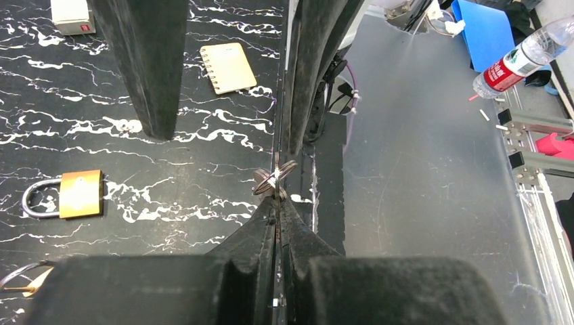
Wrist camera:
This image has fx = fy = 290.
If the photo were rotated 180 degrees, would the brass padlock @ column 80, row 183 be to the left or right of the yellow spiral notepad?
right
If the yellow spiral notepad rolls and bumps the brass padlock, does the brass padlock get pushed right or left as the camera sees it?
left
